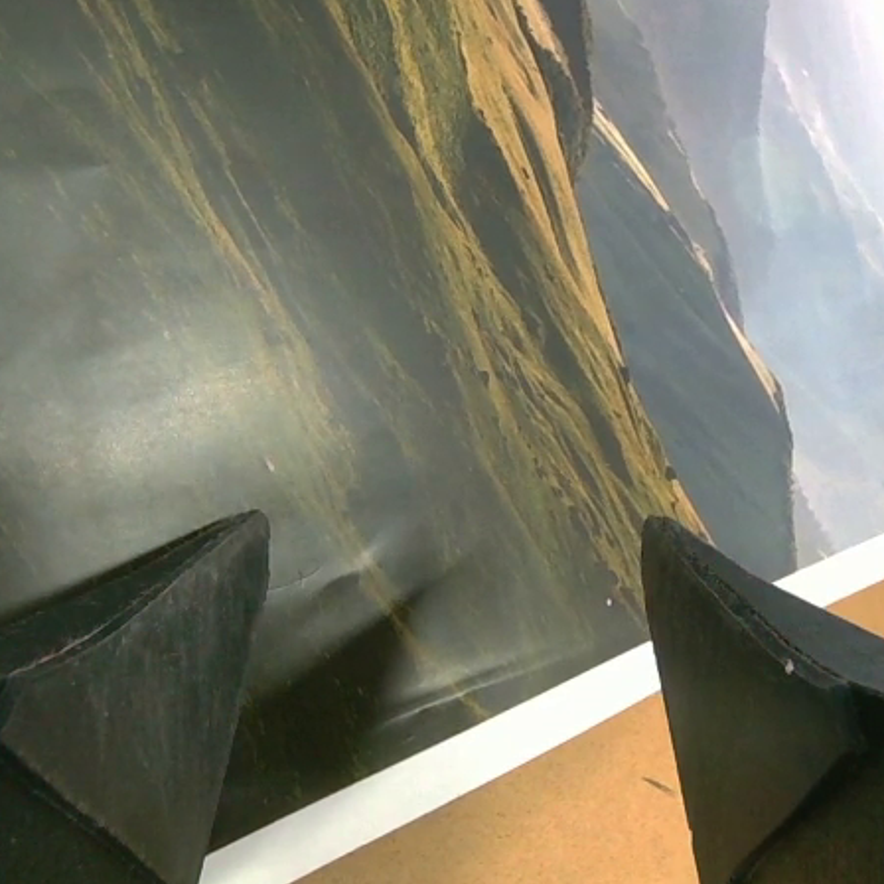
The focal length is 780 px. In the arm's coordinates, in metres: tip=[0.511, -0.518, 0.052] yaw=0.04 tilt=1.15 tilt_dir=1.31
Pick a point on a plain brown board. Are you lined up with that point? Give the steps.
Plain brown board: pixel (587, 821)
Spot straight below the gripper: (394, 539)
Error right in the picture ≈ 0.054 m
Error up in the picture ≈ -0.067 m
Picture right, in the arm's axes = (cos(yaw), sin(yaw)) = (cos(0.04), sin(0.04)) = (0.999, 0.040)
Picture up, in the arm's axes = (-sin(yaw), cos(yaw)) = (-0.040, 0.999)
Move = error right * picture right + error up * picture up = 0.054 * (0.999, 0.040) + (-0.067) * (-0.040, 0.999) = (0.057, -0.065) m
New position = tip + move = (0.511, -0.518) + (0.057, -0.065) = (0.568, -0.583) m
Length of the move = sqrt(0.057^2 + (-0.065)^2) = 0.086 m
Lined up (within 0.02 m)? 0.086 >= 0.02, so no
